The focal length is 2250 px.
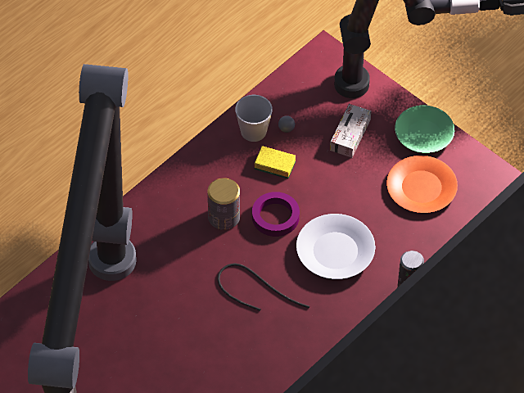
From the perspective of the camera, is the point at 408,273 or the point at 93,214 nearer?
the point at 93,214

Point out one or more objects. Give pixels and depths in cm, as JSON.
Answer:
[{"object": "box", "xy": [350, 130], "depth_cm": 532.1}, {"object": "plate", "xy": [422, 183], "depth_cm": 527.2}]

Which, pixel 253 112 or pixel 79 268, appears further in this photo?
pixel 253 112

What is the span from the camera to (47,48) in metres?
6.455

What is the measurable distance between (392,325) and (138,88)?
1.933 m

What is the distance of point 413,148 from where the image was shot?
5313 millimetres

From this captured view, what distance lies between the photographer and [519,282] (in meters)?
5.120

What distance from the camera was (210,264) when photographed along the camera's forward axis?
202.35 inches

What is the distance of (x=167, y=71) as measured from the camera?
21.029 ft

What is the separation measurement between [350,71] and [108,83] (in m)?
0.883

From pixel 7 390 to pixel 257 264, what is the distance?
643 millimetres

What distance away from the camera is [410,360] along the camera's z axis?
15.924 ft

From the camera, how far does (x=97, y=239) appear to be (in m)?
5.002

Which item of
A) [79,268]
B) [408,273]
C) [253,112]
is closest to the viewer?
[79,268]

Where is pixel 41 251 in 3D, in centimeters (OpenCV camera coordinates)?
(-59.2, 14.8, 604.7)

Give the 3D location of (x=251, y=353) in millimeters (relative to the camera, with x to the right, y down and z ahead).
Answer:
(-23, 348, 5003)

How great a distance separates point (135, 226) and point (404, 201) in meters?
0.628

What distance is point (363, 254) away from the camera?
514.8 cm
